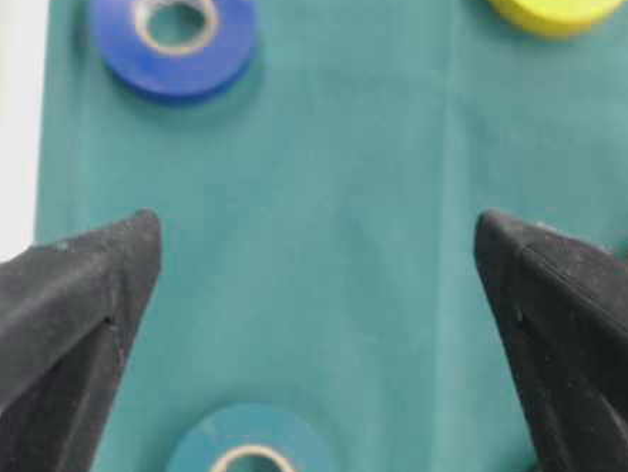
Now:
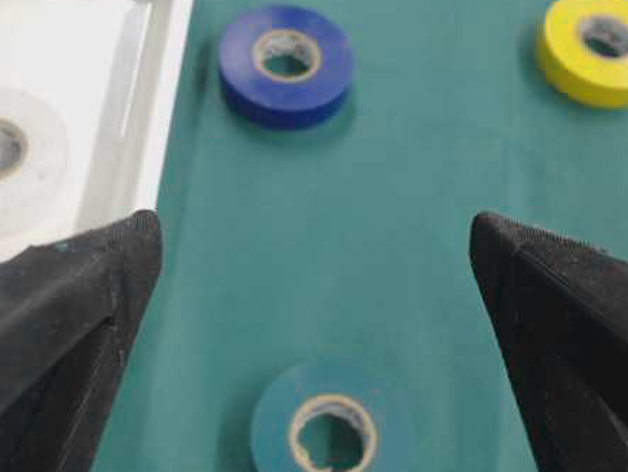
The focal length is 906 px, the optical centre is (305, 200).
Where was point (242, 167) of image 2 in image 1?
[136, 161]
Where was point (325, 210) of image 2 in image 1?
[235, 207]
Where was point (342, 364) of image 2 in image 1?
[259, 410]
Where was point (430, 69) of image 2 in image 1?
[353, 5]
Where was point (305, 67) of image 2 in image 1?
[202, 19]
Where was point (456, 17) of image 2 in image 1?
out of view
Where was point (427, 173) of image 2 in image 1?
[352, 147]
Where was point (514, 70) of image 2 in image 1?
out of view
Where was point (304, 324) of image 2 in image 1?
[217, 351]
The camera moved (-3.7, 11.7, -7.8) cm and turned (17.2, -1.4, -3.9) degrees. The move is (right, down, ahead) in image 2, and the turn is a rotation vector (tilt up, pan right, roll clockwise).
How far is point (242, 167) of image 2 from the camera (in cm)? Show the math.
In image 1: (136, 161)
Lens distortion: small
Corrected for the turn = (136, 161) rotated by (-17.2, 1.4, 3.9) degrees = (148, 426)
Parallax in y = 426 - 167 = 259 px
Pixels from centre = 426 - 200 = 226 px
Depth = (focal length * move down - pixels from centre * move ahead) / parallax = (906 * 11.7 - 226 * (-7.8)) / 259 = (10600.2 - (-1762.8)) / 259 = 12363 / 259 = 47.7 cm
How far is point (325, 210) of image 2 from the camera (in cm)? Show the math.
In image 1: (235, 207)
Lens distortion: small
Corrected for the turn = (235, 207) rotated by (-17.2, 1.4, 3.9) degrees = (245, 483)
Parallax in y = 483 - 210 = 273 px
Pixels from centre = 483 - 200 = 283 px
Depth = (focal length * move down - pixels from centre * move ahead) / parallax = (906 * 11.7 - 283 * (-7.8)) / 273 = (10600.2 - (-2207.4)) / 273 = 12807.6 / 273 = 46.9 cm
